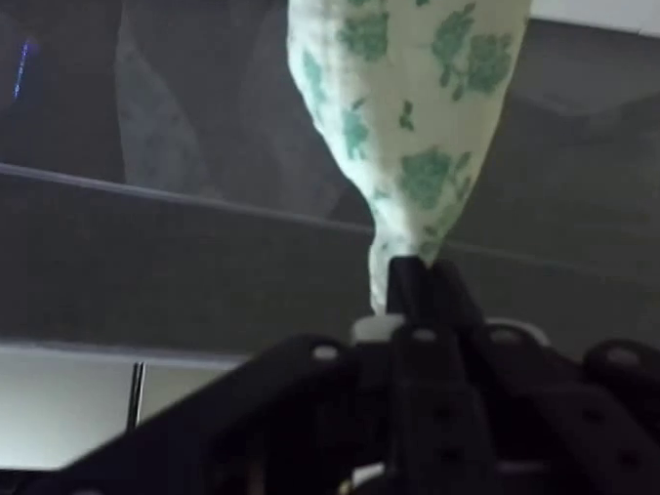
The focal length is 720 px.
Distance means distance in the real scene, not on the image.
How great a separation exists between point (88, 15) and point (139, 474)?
2.335 ft

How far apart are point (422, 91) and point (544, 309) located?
58.5 cm

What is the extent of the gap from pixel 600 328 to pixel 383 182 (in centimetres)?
61.4

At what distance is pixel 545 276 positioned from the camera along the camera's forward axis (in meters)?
0.727

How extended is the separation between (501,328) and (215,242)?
54.9 cm

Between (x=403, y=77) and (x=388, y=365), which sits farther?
(x=403, y=77)

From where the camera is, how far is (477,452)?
91 mm

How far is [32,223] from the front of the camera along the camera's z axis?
63.2cm

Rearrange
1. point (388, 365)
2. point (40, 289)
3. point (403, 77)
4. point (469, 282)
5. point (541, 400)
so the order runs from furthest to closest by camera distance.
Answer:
point (469, 282)
point (40, 289)
point (403, 77)
point (388, 365)
point (541, 400)

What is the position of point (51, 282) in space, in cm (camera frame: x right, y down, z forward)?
(-24.5, 3.1, 61.9)

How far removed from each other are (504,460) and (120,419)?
0.820 metres

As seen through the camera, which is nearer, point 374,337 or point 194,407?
point 194,407

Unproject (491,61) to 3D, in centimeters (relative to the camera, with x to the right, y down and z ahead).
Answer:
(3.9, -4.5, 17.3)

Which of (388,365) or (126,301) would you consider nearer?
(388,365)

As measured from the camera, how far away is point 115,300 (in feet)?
2.054

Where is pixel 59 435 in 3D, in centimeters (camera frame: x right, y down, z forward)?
(-32.6, 22.6, 85.4)

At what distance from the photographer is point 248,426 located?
10.1cm

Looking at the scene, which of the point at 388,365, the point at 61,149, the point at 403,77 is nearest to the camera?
the point at 388,365

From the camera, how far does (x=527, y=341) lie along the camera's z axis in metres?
0.130

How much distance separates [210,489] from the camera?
9.3cm

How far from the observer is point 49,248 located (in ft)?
2.059

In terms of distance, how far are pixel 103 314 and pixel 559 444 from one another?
573 mm

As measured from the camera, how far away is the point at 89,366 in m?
0.877
